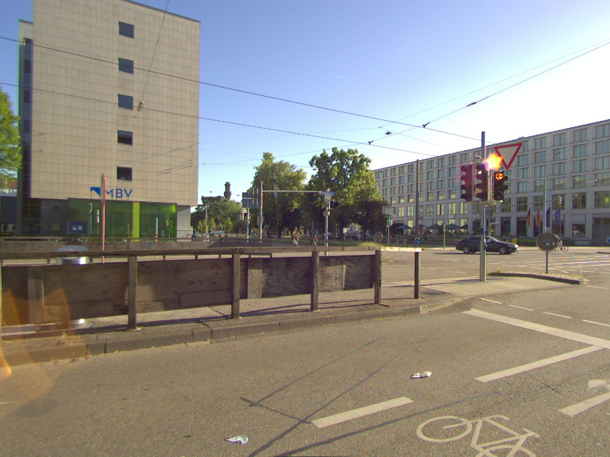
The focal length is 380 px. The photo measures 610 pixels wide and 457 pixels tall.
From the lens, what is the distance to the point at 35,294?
14.9 feet

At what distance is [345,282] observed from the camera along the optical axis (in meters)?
6.89

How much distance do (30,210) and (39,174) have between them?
14382mm

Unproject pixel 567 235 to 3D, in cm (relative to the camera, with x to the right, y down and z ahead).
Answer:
(4873, 120, 6857)

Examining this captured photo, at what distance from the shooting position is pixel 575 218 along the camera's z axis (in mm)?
73840

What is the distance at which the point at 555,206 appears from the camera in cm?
7133

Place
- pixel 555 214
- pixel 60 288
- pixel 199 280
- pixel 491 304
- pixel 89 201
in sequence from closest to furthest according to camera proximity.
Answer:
1. pixel 60 288
2. pixel 199 280
3. pixel 491 304
4. pixel 89 201
5. pixel 555 214

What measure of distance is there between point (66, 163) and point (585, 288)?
38.1 metres

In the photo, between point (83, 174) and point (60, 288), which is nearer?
point (60, 288)

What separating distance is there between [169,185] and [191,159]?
3.42 meters

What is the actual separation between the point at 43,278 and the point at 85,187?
34.6m

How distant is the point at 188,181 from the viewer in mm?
39035

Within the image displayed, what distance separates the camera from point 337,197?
6376 cm

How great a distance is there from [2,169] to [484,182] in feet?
110

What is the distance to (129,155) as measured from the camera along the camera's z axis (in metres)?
36.4

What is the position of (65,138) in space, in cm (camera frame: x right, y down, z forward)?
(-2128, -767, 3382)

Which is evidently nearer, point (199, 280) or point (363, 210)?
point (199, 280)

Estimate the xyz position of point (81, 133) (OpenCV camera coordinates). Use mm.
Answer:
(-20217, -8241, 34425)

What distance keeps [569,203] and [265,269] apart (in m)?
81.0

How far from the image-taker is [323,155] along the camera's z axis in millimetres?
66074

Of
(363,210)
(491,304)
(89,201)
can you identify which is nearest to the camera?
(491,304)

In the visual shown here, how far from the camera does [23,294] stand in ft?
15.0

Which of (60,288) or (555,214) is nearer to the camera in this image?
(60,288)
